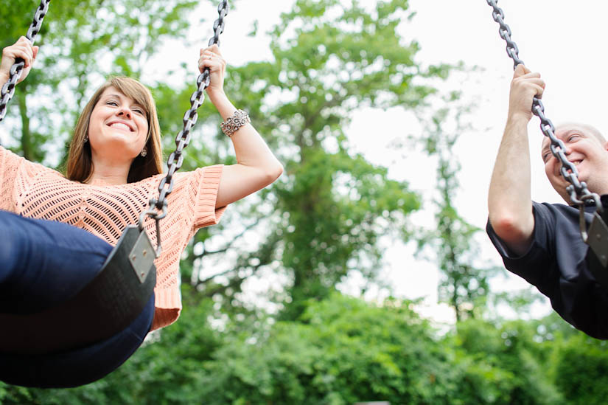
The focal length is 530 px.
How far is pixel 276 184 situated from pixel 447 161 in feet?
20.6

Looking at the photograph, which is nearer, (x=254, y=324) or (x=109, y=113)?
(x=109, y=113)

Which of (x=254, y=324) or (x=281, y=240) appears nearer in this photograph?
(x=254, y=324)

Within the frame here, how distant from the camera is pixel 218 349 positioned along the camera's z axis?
881 cm

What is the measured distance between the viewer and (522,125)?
173cm

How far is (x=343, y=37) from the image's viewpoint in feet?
42.3

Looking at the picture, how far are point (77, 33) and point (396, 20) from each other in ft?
25.9

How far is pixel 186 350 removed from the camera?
9.25 m

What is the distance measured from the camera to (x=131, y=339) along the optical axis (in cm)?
148

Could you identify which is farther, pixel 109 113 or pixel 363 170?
pixel 363 170

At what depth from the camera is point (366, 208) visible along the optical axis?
41.8 feet

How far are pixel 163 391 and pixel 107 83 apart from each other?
7.18 m

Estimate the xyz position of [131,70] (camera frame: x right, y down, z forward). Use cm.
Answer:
(-256, -196, 786)

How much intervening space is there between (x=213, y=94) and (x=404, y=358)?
6959 millimetres

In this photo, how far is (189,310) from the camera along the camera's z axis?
10.1m

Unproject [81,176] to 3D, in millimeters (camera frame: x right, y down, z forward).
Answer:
(-864, -100, 2053)

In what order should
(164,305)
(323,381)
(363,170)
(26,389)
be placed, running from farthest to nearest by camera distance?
(363,170) > (323,381) > (26,389) > (164,305)

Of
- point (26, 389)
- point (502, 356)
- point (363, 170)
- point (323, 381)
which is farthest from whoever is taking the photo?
point (363, 170)

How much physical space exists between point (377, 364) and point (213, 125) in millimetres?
8049

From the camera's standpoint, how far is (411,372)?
313 inches

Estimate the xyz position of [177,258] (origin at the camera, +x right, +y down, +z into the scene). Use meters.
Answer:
(-0.45, 0.20, 1.88)

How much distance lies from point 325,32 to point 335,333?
7.69m

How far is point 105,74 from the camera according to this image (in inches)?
339
